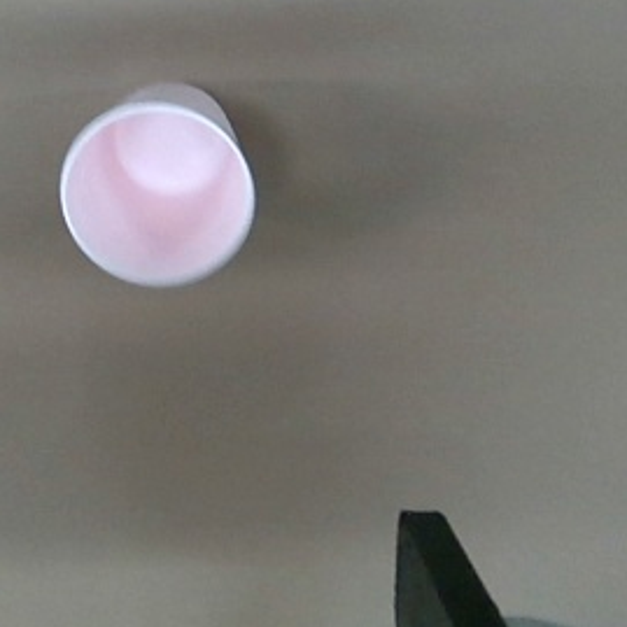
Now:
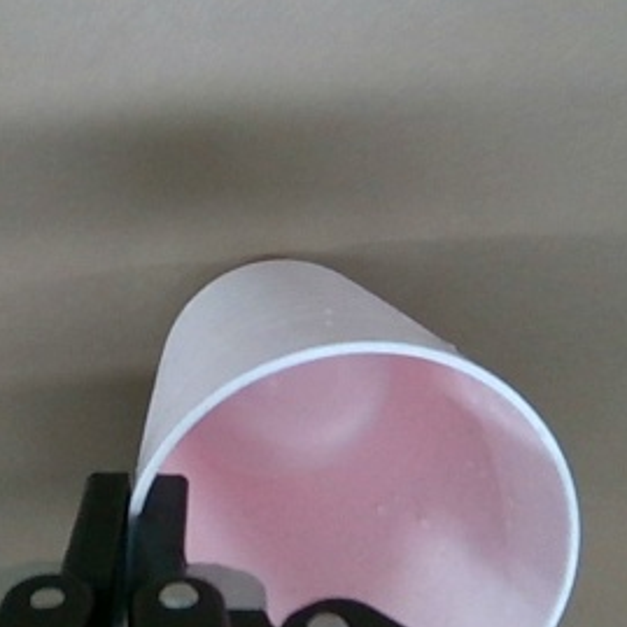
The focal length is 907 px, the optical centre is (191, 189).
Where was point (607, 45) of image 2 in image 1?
out of view
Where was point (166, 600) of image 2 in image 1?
on the gripper
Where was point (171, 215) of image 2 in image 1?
out of view
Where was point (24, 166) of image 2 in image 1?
out of view
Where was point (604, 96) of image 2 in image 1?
out of view
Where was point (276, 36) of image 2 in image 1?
out of view
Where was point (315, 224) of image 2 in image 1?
[179, 0]
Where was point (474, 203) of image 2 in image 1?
out of view
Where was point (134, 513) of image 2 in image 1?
on the gripper
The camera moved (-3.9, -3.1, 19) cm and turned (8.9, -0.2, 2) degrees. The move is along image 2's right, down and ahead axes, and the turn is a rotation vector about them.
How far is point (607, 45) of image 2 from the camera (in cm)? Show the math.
In image 1: out of view, so can't triangulate
Depth by eye ≈ 22.6 cm
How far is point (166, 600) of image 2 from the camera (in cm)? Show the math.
In image 1: it moves with the camera, so can't triangulate
Depth by eye ≈ 11.6 cm
